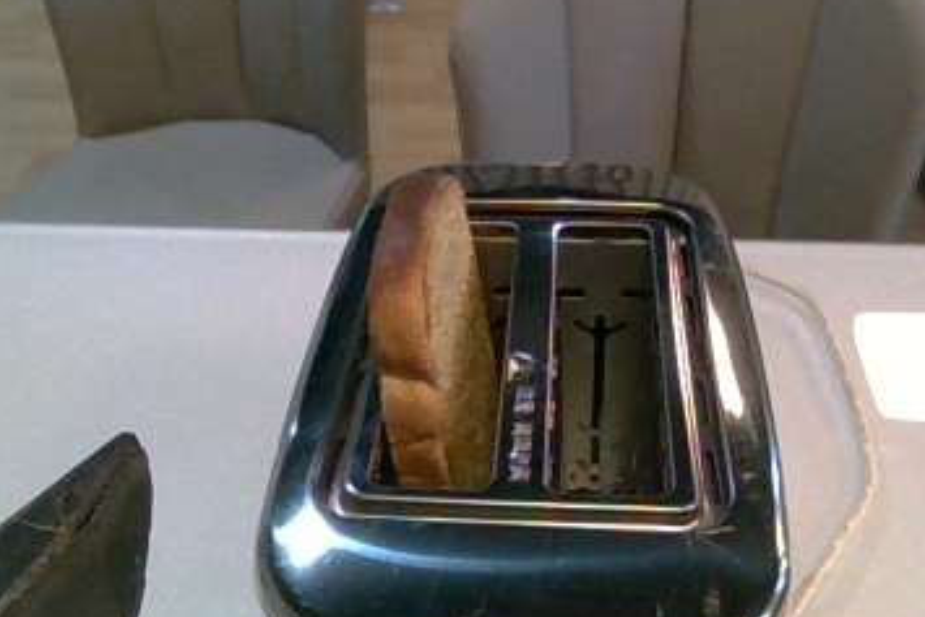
To line up with the bread at column 433, row 329, the gripper must shift left.
The separation between the fingertips and the toaster at column 530, row 524 measures 19.5 cm.
The camera is separated from the bread at column 433, row 329 by 33.2 cm.
